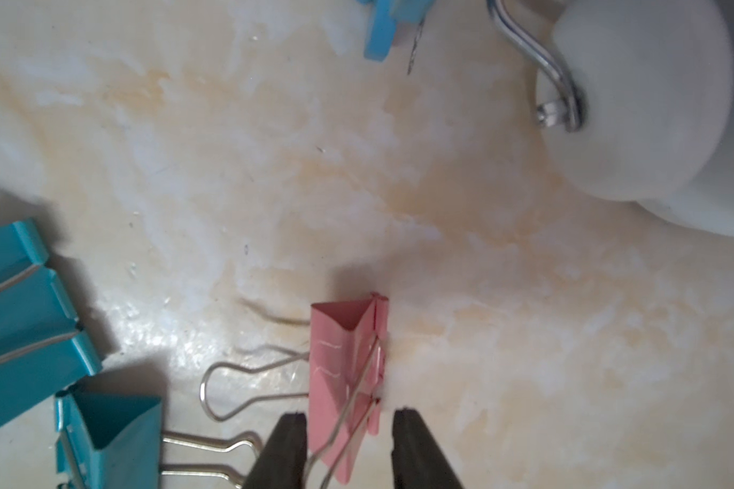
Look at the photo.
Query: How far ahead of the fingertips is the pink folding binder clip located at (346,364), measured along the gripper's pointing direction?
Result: The remaining forward travel before the fingers are even with the pink folding binder clip located at (346,364) is 1.5 cm.
